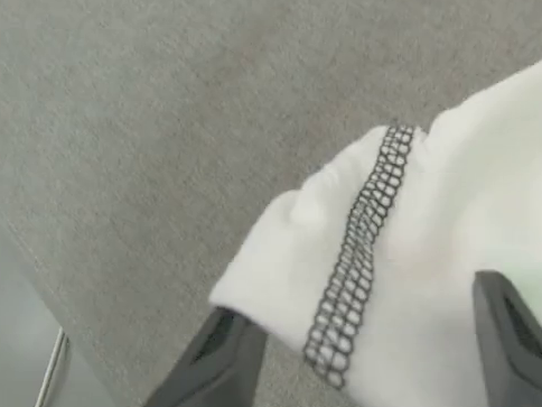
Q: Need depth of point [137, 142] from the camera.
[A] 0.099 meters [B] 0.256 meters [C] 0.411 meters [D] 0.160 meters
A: B
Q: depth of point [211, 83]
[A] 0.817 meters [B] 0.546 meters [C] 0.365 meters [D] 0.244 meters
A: D
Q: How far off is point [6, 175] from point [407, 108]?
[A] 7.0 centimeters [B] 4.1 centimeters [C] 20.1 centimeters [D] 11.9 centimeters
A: C
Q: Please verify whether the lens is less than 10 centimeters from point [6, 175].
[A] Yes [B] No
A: B
